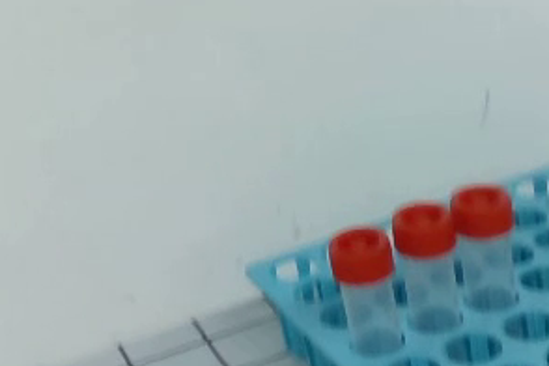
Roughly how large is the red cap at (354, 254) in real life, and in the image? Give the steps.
Real span: about 2.7 cm
Opposite edges: (329, 254), (391, 254)
Span in the image = 391 - 329 = 62 px
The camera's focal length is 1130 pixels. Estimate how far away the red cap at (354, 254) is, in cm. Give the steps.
Distance from the camera = focal length * real span / span in the image = 1130 * 2.7 / 62 = 49.2 cm
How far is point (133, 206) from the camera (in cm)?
64.0
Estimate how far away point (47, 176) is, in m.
0.617
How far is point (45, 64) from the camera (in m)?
0.601
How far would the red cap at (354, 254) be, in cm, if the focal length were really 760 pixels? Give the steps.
Distance from the camera = focal length * real span / span in the image = 760 * 2.7 / 62 = 33.1 cm
